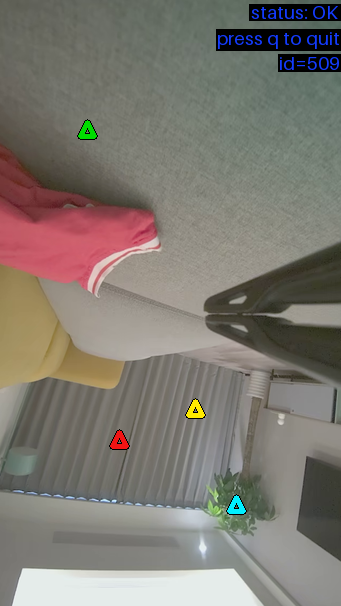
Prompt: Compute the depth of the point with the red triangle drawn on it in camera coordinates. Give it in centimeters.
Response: 352.8 centimeters

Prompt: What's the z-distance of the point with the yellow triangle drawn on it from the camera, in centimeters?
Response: 390.4 centimeters

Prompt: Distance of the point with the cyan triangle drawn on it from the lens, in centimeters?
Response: 291.7 centimeters

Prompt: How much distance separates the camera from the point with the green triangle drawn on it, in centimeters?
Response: 15.6 centimeters

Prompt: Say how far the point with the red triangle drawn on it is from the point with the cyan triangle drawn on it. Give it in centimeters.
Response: 167.5 centimeters

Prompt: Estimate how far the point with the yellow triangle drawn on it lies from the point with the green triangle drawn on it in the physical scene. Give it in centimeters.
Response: 413.8 centimeters

